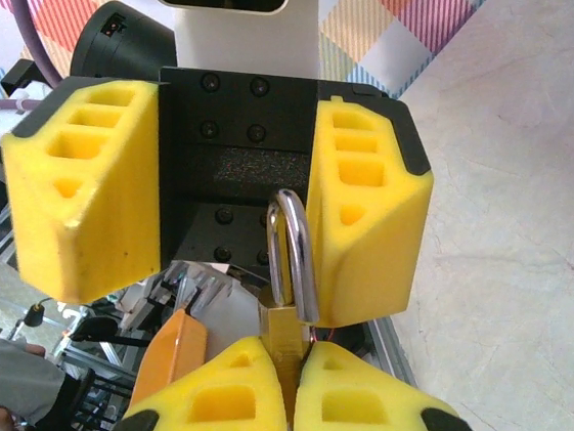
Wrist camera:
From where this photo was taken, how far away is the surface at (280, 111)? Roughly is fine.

About 131 mm.

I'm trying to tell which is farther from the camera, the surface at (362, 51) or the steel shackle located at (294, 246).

The surface at (362, 51).

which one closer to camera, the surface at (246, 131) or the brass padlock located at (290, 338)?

The brass padlock located at (290, 338).

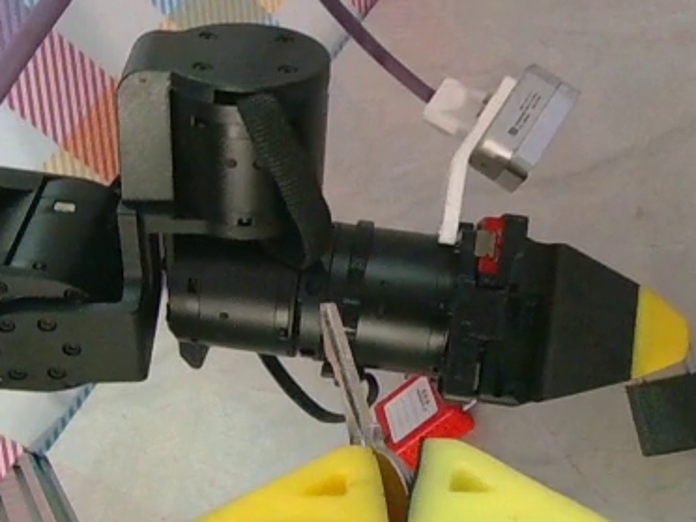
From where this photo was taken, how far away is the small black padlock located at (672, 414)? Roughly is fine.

About 297 mm.

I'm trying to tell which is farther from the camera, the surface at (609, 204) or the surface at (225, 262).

The surface at (609, 204).

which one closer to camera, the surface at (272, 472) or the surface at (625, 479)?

The surface at (625, 479).

